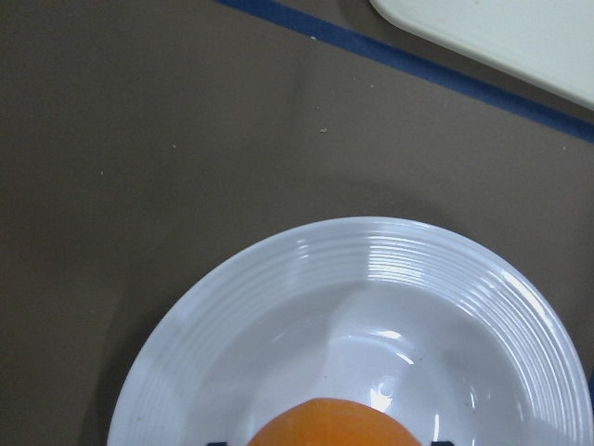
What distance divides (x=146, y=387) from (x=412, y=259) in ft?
0.41

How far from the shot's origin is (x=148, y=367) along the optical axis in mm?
175

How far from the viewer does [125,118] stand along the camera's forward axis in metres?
0.21

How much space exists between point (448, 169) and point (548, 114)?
64 millimetres

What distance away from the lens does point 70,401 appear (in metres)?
0.20

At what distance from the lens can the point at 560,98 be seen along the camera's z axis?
23.2 centimetres

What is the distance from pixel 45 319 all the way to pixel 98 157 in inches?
3.18

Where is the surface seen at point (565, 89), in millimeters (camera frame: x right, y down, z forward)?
(138, -69, 220)

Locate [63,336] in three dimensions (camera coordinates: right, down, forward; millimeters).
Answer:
(-111, 53, 205)

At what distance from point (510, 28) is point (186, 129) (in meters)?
0.17

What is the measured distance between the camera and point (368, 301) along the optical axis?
0.657ft

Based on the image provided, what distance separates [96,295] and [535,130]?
0.793ft

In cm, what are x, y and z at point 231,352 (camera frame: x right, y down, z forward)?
(-2.9, 5.6, 18.8)

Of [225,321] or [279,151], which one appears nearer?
[225,321]

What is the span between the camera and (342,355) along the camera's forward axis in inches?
8.51

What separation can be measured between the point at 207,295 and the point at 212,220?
0.05 m

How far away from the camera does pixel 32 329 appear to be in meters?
0.20

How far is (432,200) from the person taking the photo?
227mm

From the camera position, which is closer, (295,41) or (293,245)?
(293,245)

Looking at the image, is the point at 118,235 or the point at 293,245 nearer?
the point at 293,245

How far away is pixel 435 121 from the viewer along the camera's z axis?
0.23 metres
